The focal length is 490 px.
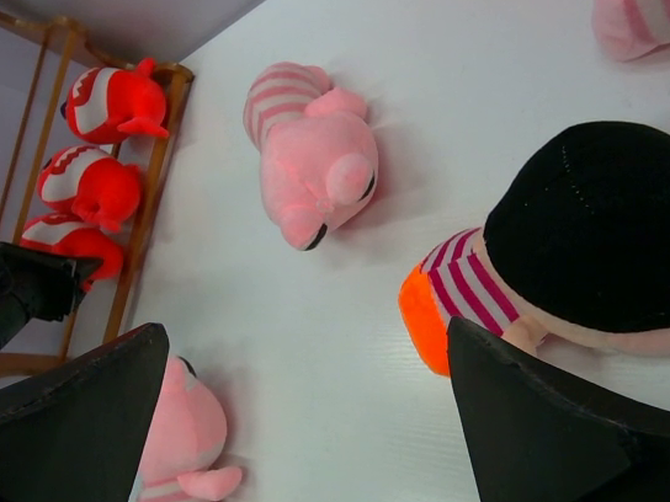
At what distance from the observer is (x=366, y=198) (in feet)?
1.250

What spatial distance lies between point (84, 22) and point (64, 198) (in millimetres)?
245

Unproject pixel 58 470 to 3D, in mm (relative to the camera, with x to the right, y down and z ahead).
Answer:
(-51, 40, 86)

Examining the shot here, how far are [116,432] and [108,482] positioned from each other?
0.011 metres

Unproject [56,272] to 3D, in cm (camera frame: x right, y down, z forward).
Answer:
(-30.3, 2.3, 51.8)

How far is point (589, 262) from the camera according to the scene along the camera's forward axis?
20.4 centimetres

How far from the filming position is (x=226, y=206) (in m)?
0.570

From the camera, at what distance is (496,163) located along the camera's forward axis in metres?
0.343

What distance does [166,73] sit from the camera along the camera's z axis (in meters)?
0.681

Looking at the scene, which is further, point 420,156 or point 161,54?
point 161,54

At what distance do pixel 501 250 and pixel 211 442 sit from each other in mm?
330

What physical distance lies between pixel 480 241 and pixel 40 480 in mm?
226

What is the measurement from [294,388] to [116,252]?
0.370m

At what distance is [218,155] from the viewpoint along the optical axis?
605mm

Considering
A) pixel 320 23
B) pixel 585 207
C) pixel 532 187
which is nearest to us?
pixel 585 207

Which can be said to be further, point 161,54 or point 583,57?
point 161,54

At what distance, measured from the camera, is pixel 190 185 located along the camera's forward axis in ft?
2.099

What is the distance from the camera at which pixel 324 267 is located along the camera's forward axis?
0.437 metres

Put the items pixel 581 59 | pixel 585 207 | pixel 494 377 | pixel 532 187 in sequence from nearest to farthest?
pixel 494 377
pixel 585 207
pixel 532 187
pixel 581 59

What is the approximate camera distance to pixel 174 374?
440mm

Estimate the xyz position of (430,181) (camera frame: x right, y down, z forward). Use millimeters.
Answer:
(73, -53, 379)

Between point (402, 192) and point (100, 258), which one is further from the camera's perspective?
point (100, 258)

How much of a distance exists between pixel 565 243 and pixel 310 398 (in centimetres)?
27.2
